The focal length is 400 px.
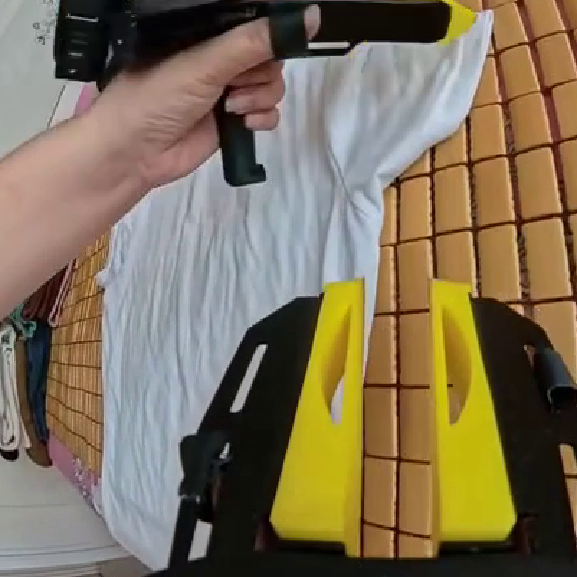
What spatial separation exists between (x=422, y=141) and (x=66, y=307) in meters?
0.756

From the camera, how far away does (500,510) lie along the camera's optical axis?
54mm

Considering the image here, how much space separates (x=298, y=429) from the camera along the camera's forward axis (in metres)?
0.075

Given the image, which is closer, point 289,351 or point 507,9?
point 289,351

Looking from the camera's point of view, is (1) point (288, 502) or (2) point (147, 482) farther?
(2) point (147, 482)

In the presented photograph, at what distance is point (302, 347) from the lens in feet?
0.306

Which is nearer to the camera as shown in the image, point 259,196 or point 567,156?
point 567,156

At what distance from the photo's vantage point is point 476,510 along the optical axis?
0.179 ft

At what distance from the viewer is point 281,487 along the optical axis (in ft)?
0.218

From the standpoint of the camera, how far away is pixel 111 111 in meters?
0.169

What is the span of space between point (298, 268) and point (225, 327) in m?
0.085

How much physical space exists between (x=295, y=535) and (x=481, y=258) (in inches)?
5.70

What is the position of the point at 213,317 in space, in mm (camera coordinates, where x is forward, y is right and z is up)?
(319, -59, -22)

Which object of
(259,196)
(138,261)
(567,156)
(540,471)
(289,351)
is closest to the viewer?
(540,471)

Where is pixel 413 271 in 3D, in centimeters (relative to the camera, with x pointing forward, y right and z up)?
(18.9, 6.1, 0.8)

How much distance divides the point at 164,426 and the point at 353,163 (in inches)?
10.95

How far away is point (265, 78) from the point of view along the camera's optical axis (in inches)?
7.22

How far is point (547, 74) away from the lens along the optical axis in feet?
0.499

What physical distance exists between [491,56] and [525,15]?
0.034 meters

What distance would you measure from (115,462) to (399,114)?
46.3 cm

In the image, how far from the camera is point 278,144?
30.3 cm

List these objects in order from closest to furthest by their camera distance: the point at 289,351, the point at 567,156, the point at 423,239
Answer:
the point at 289,351, the point at 567,156, the point at 423,239

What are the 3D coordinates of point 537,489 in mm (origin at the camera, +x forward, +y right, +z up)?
(54, 40, -35)
